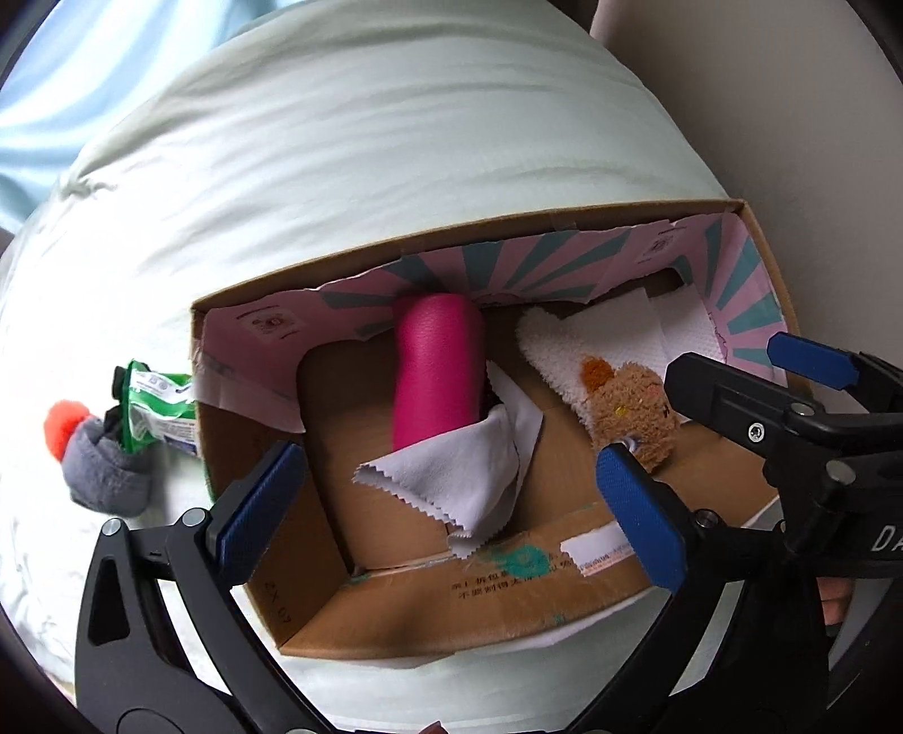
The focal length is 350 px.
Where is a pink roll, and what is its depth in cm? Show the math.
Pixel: (440, 345)
Edge pixels: (398, 371), (485, 372)
Size in pixels = sqrt((485 - 398)^2 + (372 - 371)^2) = 87 px
Real size ≈ 4.1 cm
Depth = focal length * real size / size in pixels = 350 * 4.1 / 87 = 16.5 cm
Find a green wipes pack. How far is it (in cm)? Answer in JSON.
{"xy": [158, 403], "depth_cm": 18.2}
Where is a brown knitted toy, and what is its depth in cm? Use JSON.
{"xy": [628, 406], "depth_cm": 17.2}
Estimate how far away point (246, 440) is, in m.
0.146
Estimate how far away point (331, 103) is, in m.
0.270
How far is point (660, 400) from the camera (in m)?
0.169
